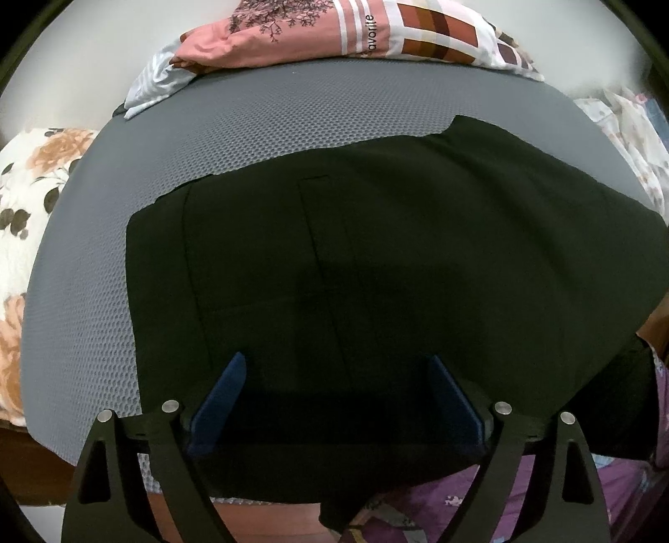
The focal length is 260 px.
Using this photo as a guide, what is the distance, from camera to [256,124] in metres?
0.205

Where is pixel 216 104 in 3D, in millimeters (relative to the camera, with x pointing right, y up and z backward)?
(-146, 216, -235)

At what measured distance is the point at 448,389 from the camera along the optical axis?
0.283 feet

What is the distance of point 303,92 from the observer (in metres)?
0.230

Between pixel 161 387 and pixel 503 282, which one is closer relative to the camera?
pixel 161 387

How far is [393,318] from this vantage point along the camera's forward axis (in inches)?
4.65

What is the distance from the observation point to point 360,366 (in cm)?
11.0

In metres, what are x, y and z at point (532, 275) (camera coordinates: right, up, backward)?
(0.124, 0.003, -0.127)

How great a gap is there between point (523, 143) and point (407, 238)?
19.2 cm

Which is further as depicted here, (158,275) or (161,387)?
(158,275)

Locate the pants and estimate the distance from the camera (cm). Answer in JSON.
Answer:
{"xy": [376, 272], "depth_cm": 12.6}

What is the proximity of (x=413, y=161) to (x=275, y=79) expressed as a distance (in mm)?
244

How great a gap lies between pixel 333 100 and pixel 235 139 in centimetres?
10.9

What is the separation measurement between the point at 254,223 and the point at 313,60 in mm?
335

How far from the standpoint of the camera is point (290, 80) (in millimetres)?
248

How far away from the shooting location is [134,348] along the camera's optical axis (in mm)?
124

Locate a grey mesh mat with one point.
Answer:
(82, 314)

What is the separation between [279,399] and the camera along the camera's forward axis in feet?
0.345

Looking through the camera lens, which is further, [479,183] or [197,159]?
[197,159]
